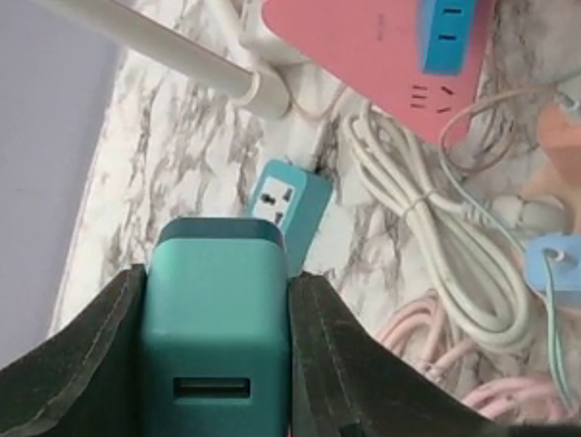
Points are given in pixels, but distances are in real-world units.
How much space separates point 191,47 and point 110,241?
283mm

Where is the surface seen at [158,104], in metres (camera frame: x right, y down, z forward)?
(-0.134, -0.115, 0.758)

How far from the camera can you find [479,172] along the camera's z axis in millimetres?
503

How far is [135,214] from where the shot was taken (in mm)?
742

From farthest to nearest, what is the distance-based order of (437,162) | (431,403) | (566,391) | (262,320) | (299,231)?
(299,231) > (437,162) > (566,391) > (262,320) > (431,403)

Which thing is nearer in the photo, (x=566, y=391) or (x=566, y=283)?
(x=566, y=283)

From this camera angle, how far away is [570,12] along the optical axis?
48.4 cm

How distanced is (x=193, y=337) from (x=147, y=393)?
1.2cm

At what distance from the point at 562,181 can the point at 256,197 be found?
24.3 cm

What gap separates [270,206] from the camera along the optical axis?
1.898 feet

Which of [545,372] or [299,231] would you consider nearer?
[545,372]

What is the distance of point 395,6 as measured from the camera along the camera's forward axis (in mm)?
371

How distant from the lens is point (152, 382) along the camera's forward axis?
0.123m

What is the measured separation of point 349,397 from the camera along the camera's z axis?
85 mm

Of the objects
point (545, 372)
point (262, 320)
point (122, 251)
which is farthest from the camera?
point (122, 251)

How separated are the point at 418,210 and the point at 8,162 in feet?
1.582

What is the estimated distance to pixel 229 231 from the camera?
0.146 m

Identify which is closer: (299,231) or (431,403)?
(431,403)

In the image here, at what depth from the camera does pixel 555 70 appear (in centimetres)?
48.3

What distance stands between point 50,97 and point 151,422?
71.9 centimetres

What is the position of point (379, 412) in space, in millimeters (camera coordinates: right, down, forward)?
(9, 20, 81)

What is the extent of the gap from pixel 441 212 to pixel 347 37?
12.2cm

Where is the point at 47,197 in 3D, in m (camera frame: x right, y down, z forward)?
(-0.260, -0.023, 0.792)
